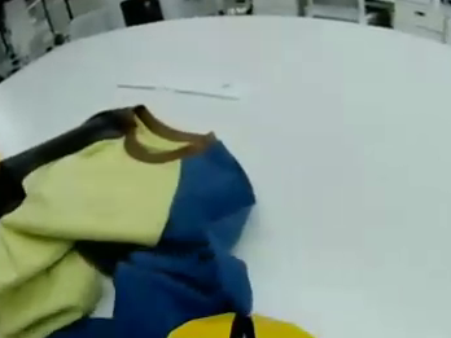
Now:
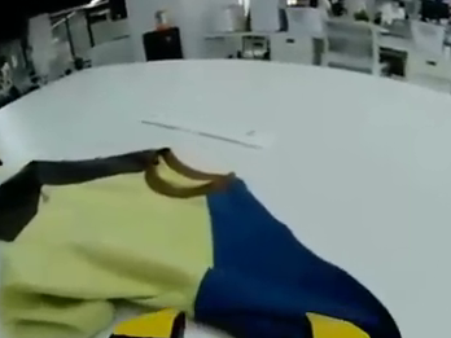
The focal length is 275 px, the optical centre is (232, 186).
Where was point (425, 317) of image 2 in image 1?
[418, 275]
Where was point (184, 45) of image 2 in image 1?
[164, 8]
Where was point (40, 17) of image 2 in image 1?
[16, 0]
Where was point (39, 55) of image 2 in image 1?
[18, 37]
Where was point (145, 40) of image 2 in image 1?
[124, 8]
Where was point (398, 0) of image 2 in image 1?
out of view
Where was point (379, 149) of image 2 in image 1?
[364, 98]
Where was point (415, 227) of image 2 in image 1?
[404, 177]
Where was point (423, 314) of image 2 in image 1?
[415, 270]
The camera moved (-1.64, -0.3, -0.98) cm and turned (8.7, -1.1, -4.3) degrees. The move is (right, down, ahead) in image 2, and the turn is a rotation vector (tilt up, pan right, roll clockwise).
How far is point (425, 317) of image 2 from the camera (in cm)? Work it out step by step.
In image 1: (418, 275)
Lens distortion: too large to triangulate
Estimated depth ≈ 15.8 cm
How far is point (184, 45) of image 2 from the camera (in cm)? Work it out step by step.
In image 1: (164, 8)
Lens distortion: too large to triangulate
Estimated depth ≈ 262.4 cm
